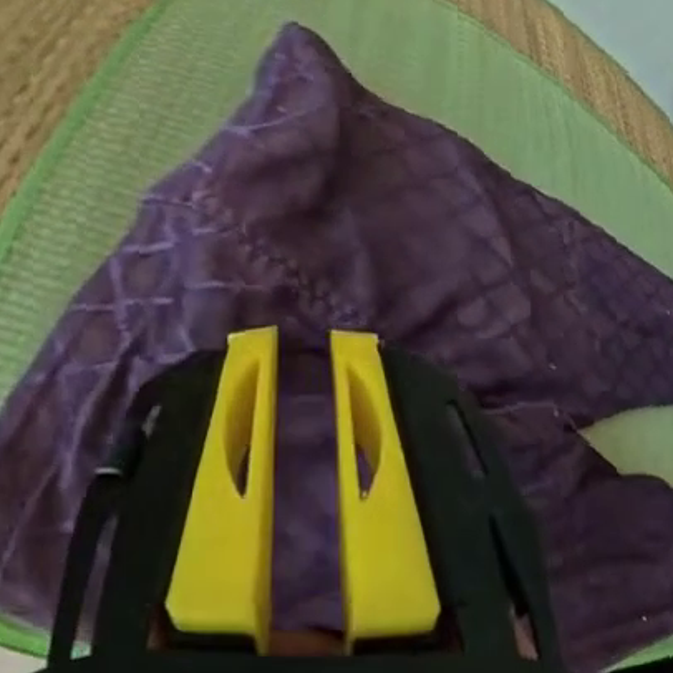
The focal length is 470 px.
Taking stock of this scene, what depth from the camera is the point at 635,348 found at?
583 millimetres

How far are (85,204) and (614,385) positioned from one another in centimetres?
60.6

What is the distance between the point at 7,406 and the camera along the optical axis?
25.2 centimetres

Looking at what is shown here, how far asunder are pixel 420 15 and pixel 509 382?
568 mm

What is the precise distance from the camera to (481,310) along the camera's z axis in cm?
44.2

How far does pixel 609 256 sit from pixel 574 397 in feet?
0.932

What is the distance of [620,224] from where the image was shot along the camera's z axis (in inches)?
27.89

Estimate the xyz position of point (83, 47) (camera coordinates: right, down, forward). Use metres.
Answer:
(-0.242, -0.286, 0.363)

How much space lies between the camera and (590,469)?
0.465 meters

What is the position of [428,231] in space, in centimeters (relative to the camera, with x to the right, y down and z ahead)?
(9.0, -10.3, 44.6)

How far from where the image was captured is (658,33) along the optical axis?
86.9 cm

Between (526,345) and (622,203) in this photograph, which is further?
(622,203)

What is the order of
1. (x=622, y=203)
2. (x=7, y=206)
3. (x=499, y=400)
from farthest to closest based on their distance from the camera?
1. (x=622, y=203)
2. (x=499, y=400)
3. (x=7, y=206)

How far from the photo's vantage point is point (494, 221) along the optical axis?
49.2 cm

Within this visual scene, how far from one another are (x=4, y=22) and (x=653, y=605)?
0.999 meters

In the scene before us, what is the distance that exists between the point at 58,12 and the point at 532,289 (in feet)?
1.948

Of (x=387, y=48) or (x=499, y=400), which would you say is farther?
(x=387, y=48)

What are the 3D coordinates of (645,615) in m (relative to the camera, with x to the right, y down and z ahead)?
(0.391, 0.340, 0.443)

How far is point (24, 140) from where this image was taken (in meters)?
0.315

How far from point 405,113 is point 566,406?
14.34 inches

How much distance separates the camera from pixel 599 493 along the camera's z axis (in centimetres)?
45.9

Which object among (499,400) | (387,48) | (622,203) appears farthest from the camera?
(622,203)

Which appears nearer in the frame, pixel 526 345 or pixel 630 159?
pixel 526 345
